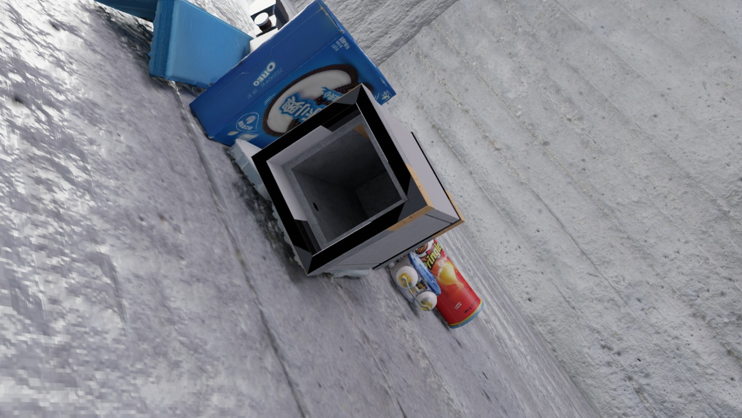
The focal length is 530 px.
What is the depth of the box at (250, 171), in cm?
68.1
